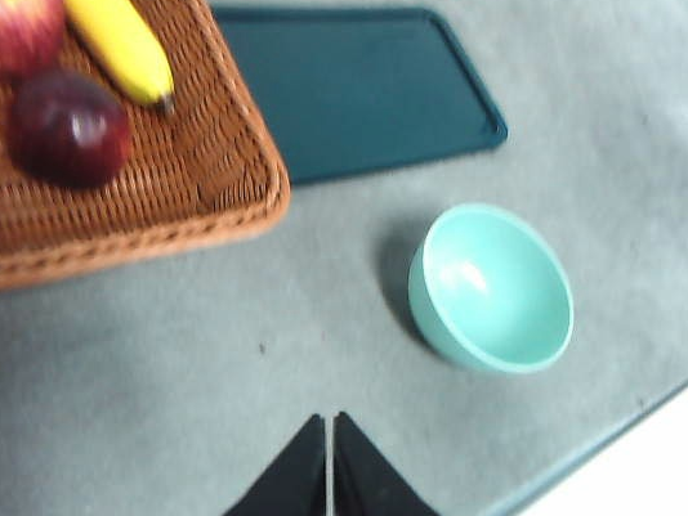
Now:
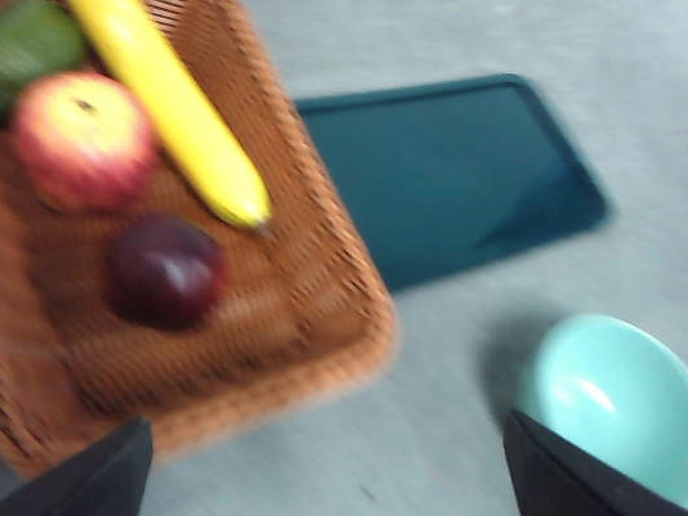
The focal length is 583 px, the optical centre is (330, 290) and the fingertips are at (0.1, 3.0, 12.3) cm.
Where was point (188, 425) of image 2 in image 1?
[84, 257]
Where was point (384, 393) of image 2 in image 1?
[284, 269]
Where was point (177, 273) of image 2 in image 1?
[77, 122]
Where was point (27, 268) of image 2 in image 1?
out of view
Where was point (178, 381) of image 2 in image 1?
[76, 232]
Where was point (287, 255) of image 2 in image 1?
[192, 133]
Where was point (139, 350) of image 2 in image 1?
[41, 206]
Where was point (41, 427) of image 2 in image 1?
out of view
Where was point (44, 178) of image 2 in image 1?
out of view
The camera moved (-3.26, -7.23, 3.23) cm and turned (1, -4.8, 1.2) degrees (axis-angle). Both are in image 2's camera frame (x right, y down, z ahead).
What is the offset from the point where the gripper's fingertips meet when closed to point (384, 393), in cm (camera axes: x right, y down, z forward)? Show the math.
Same point in image 1: (284, 269)
Lens distortion: small
Without the rotation = (284, 269) rotated by (-1, 4.8, -1.2) degrees = (333, 280)
Disparity in y = 280 - 393 = -113 px
Pixels from centre = 280 - 290 = -10 px
Depth = (focal length × move down - pixels from centre × move ahead) / disparity = (583 × (-7.23) - (-10) × 3.23) / (-113) = (-4215.09 - (-32.3)) / (-113) = -4182.79 / (-113) = 37.0 cm
Right of the camera = (x - centre x) × depth / focal length = (384 - 330) × 37.0 / 583 = 3.4 cm
Down from the camera = (y - centre y) × depth / focal length = (393 - 290) × 37.0 / 583 = 6.5 cm
Offset = (right, down, depth) - fingertips = (3.4, 6.5, 37.0) - (0.1, 3.0, 12.3) = (3.3, 3.5, 24.7) cm
Between the fingers? no
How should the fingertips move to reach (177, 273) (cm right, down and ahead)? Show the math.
Same point in image 1: (77, 122)
Lens distortion: small
Without the rotation = (77, 122) rotated by (-1, 4.8, -1.2) degrees = (131, 143)
Disparity in y = 143 - 273 = -130 px
Pixels from centre = 143 - 290 = -147 px
Depth = (focal length × move down - pixels from centre × move ahead) / disparity = (583 × (-7.23) - (-147) × 3.23) / (-130) = (-4215.09 - (-474.81)) / (-130) = -3740.28 / (-130) = 28.8 cm
Right of the camera = (x - centre x) × depth / focal length = (177 - 330) × 28.8 / 583 = -7.6 cm
Down from the camera = (y - centre y) × depth / focal length = (273 - 290) × 28.8 / 583 = -0.8 cm
Offset = (right, down, depth) - fingertips = (-7.6, -0.8, 28.8) - (0.1, 3.0, 12.3) = (-7.7, -3.8, 16.5) cm
Between the fingers? no
